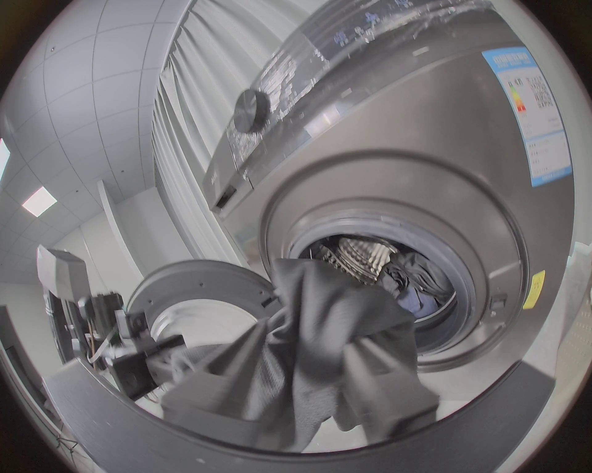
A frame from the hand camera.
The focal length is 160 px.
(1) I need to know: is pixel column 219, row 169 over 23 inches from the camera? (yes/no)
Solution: no
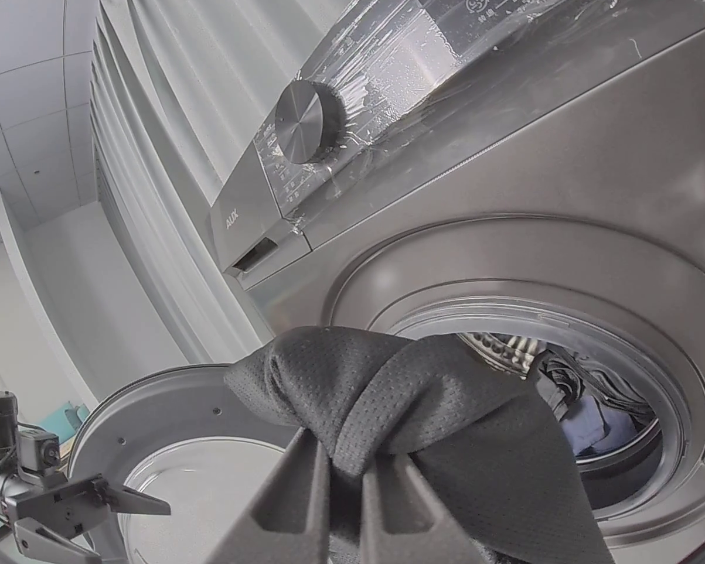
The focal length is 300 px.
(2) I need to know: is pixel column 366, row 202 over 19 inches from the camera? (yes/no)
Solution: no
